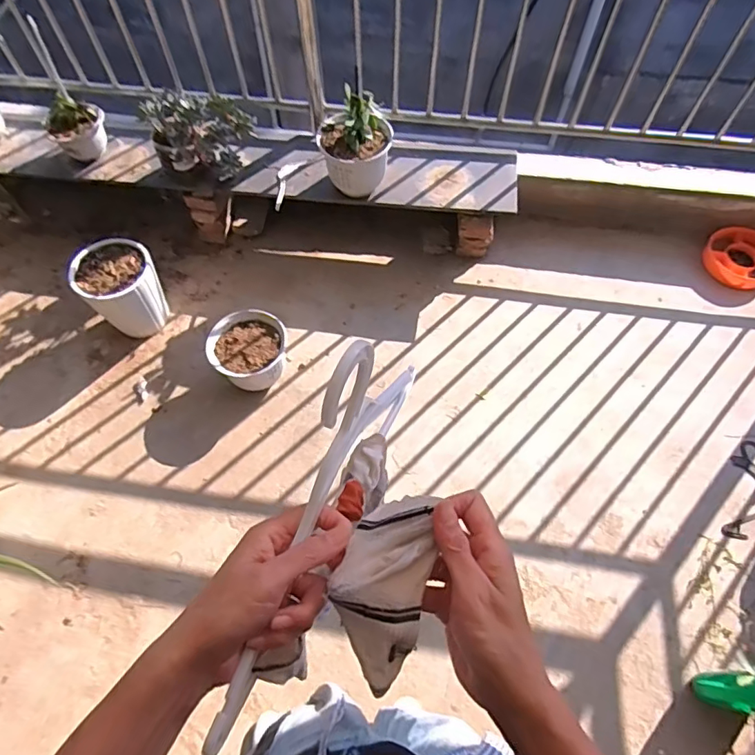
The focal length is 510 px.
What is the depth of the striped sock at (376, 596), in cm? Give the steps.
Edges: (425, 495), (376, 698)
Real size ≈ 14.4 cm
Size in the image = √((425 - 376)² + (698 - 495)²) = 209 px
Distance = focal length × real size / size in the image = 510 × 14.4 / 209 = 35.1 cm
